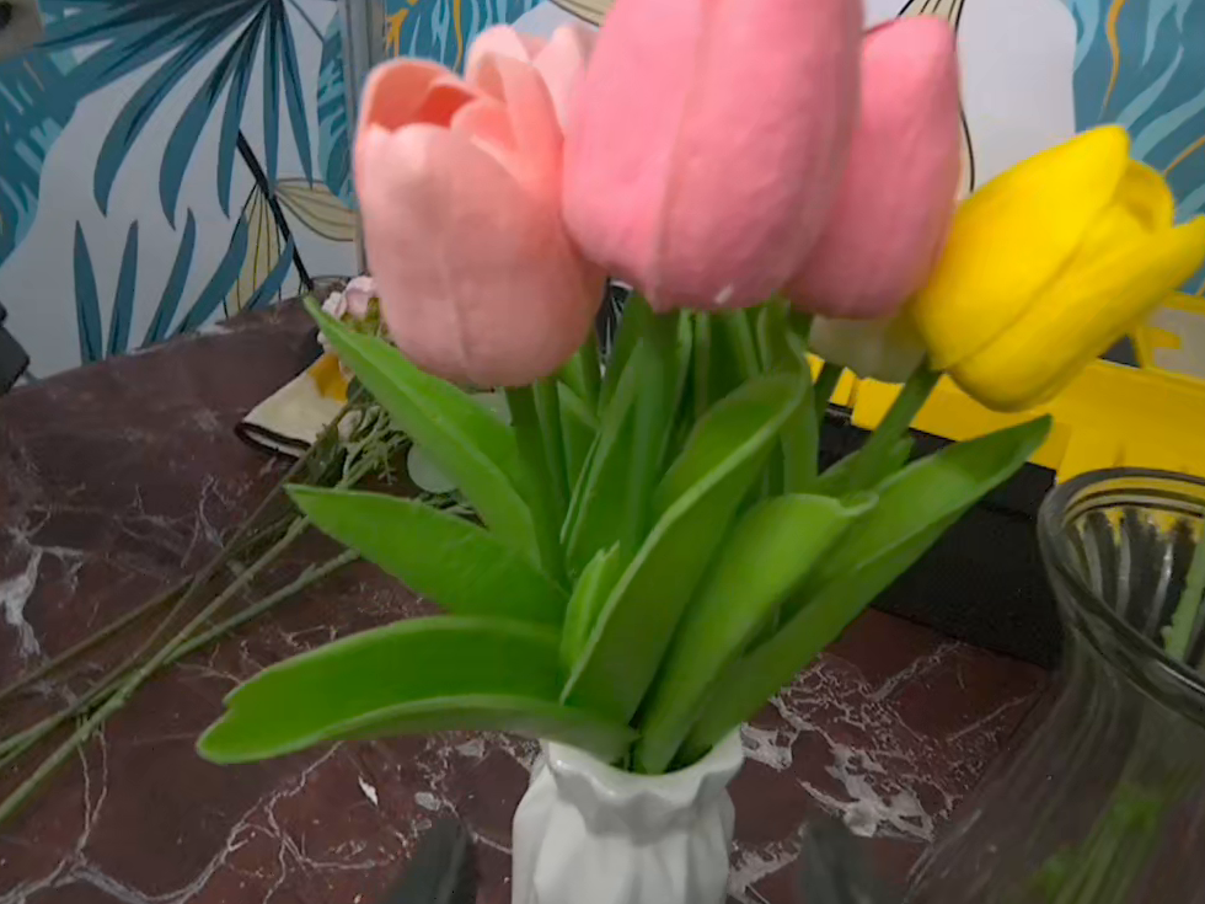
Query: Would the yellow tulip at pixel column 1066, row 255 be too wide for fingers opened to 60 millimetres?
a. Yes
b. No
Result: b
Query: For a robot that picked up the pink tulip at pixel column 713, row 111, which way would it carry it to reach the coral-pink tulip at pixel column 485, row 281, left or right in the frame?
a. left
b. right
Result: a
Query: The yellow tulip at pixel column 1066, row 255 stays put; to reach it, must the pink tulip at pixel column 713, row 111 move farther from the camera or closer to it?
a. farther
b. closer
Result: a
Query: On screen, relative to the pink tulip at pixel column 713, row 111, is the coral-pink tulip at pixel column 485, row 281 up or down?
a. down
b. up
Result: a
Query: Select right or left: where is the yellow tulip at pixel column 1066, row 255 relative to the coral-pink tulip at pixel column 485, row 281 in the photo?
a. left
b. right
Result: b
